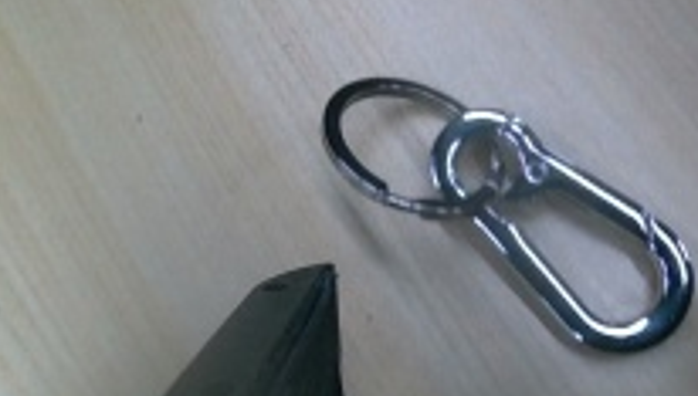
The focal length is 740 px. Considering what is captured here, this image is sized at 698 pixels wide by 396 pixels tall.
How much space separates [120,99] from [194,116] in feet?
0.05

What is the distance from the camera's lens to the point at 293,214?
0.426ft

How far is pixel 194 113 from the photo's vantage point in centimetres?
13.9

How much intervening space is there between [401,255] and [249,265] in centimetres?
2.6

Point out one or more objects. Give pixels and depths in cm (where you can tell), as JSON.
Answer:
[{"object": "silver carabiner", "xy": [581, 248], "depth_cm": 11.9}, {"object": "key ring", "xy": [384, 147]}]

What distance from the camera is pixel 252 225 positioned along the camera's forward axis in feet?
0.43

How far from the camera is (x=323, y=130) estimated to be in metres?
0.13

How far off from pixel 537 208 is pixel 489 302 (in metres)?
0.02

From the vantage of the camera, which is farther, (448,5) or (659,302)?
(448,5)

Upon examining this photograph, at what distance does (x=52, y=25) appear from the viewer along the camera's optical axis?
149 mm

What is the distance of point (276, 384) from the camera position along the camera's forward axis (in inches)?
2.89

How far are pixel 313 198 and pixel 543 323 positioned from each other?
45 millimetres

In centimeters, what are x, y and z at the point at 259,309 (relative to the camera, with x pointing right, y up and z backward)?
(-1.0, -1.3, -8.7)

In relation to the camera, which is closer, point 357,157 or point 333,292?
point 333,292

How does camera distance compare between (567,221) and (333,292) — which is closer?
(333,292)

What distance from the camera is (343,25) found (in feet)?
0.45

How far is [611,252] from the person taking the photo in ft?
0.39

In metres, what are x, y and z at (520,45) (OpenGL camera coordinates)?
(0.030, 0.027, -0.130)
